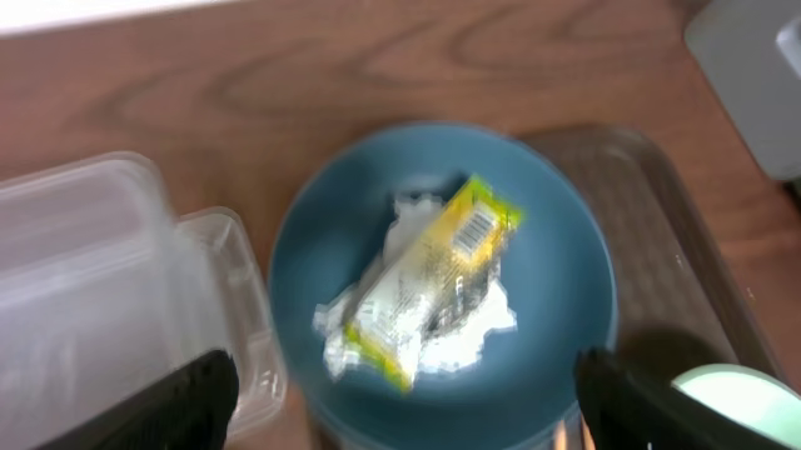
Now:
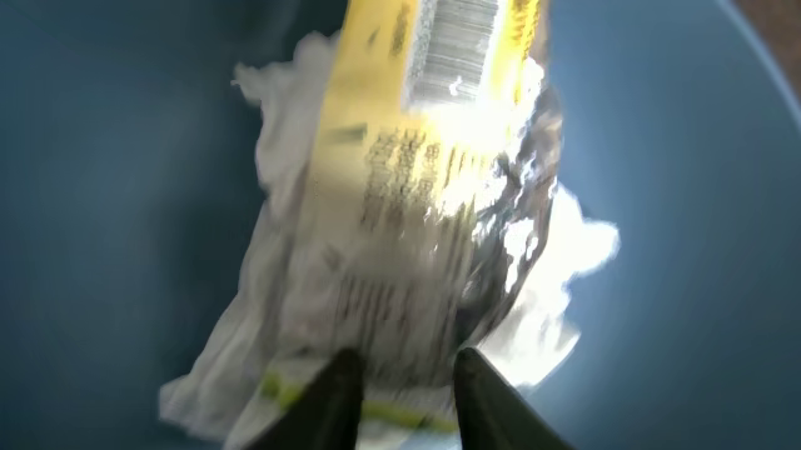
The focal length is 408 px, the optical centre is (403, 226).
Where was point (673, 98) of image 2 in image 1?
[562, 229]
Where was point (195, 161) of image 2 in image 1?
[361, 237]
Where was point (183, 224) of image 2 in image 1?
[353, 263]
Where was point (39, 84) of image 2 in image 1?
[325, 206]
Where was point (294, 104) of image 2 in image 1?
[411, 219]
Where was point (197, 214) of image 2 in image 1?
[359, 259]
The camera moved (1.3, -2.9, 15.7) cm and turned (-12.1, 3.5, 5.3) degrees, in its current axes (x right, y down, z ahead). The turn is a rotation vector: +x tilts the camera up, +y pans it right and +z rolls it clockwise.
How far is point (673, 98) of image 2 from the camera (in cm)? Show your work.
In image 1: (562, 229)
Lens distortion: small
With the camera's turn undone = (562, 229) rotated by (12.1, -3.5, -5.3) degrees = (533, 129)
Parallax in x = 533 - 673 = -140 px
Pixels from centre = 533 - 403 = 130 px
Depth = (focal length × move right - pixels from centre × move ahead) / parallax = (408 × 1.3 - 130 × 15.7) / (-140) = (530.4 - 2041) / (-140) = -1510.6 / (-140) = 10.8 cm
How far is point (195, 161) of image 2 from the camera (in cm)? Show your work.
In image 1: (361, 237)
Lens distortion: small
With the camera's turn undone = (361, 237) rotated by (12.1, -3.5, -5.3) degrees = (332, 155)
Parallax in x = 332 - 195 = 137 px
Pixels from centre = 332 - 403 = -71 px
Depth = (focal length × move right - pixels from centre × move ahead) / parallax = (408 × 1.3 - (-71) × 15.7) / 137 = (530.4 - (-1114.7)) / 137 = 1645.1 / 137 = 12.0 cm
